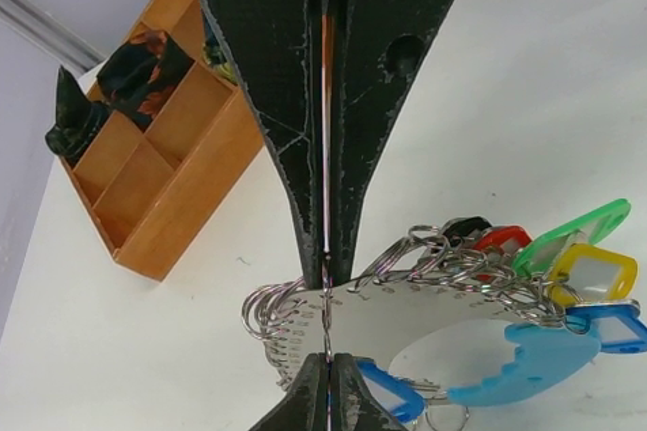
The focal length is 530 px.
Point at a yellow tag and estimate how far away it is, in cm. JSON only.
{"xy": [600, 275], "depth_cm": 16.6}
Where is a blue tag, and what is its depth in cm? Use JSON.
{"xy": [621, 331], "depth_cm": 17.1}
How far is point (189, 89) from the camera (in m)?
0.47
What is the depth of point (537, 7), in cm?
33.6
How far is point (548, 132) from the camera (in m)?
0.30
